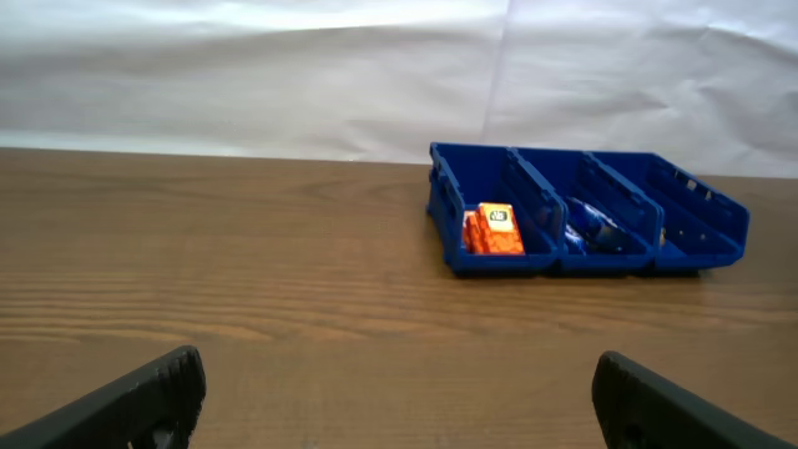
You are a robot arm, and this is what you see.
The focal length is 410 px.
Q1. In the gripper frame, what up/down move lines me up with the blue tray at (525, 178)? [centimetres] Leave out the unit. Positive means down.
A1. 7.4

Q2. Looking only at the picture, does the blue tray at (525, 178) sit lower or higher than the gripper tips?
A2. higher

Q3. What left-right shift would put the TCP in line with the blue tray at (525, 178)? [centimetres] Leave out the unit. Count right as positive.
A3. 12.2

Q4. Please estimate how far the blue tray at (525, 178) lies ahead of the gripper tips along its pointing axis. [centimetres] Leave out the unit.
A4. 34.5

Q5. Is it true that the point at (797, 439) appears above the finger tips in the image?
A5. no

